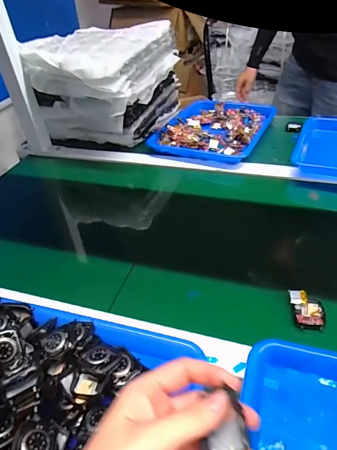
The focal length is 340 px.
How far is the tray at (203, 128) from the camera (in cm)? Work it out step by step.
Edges: (145, 143), (275, 109)
Real size ~ 35.1 cm
Size in the image = sqrt((275 - 145)**2 + (143 - 109)**2) = 134 px
Depth = focal length * real size / size in the image = 340 * 35.1 / 134 = 89.1 cm
